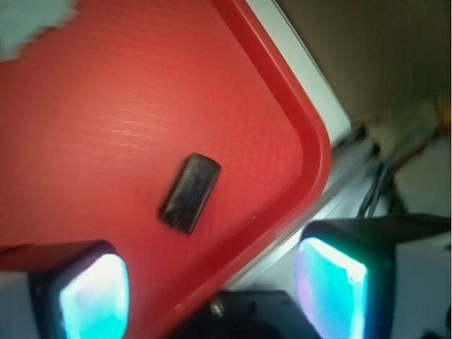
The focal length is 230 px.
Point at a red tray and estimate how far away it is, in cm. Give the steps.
Location: (145, 84)
Edge pixels: (48, 31), (240, 268)
Span in pixels = √((240 − 48)² + (268 − 31)²) = 305 px
Physical span ≈ 22.3 cm
Depth = focal length × physical span ÷ span in pixels = 230 × 22.3 ÷ 305 = 16.8 cm
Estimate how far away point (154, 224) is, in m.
0.173
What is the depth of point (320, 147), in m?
0.190
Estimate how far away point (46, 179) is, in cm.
15.5
